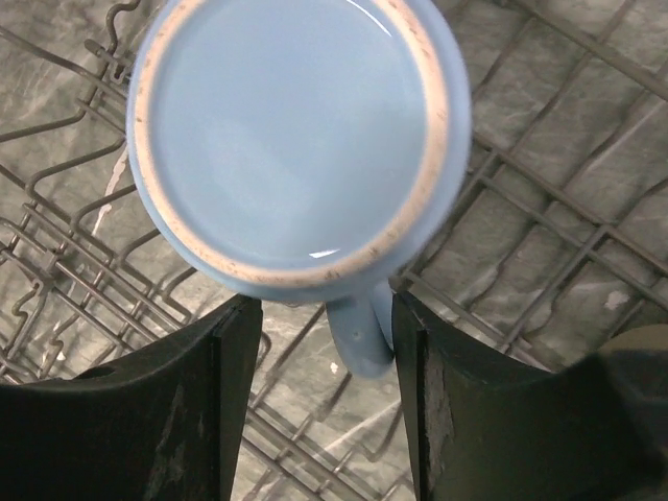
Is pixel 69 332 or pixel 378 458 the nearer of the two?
pixel 378 458

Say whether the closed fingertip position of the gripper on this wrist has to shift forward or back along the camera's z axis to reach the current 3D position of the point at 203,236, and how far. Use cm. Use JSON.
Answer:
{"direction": "back", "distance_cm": 2.9}

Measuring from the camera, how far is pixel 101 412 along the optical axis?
43 millimetres

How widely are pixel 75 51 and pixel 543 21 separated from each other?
9.64 inches

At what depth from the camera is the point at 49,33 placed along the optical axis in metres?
0.231

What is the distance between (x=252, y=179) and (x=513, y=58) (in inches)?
5.54

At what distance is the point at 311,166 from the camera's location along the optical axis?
0.115 m

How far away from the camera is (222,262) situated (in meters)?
0.119

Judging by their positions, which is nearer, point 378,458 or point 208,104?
point 208,104

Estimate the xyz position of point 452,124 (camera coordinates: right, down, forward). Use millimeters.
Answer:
(29, -32, 108)

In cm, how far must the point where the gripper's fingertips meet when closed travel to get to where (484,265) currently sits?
8.8

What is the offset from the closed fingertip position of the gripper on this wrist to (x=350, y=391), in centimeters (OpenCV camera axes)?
(0.8, 6.1, 7.1)

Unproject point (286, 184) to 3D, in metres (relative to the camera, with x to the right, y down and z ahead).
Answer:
(-0.016, -0.018, 0.116)

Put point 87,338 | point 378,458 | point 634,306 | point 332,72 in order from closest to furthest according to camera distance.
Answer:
point 332,72 → point 634,306 → point 378,458 → point 87,338

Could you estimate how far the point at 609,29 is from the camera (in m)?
0.176

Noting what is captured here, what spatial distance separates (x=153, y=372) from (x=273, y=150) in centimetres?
6.8

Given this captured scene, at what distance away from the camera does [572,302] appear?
0.193m

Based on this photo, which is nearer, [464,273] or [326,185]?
[326,185]

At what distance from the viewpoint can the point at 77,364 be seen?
254mm

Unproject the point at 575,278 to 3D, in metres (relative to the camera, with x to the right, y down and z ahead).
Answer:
(0.110, 0.014, 0.191)

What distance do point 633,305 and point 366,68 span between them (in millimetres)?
168

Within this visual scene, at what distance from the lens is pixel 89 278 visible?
0.803 feet

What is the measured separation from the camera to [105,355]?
0.817ft

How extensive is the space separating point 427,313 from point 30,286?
0.259 meters

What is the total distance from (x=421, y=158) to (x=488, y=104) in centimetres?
10.3

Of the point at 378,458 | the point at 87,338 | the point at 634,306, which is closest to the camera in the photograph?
the point at 634,306

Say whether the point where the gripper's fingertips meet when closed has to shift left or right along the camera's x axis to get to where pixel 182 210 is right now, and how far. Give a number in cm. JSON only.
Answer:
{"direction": "left", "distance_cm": 4.4}
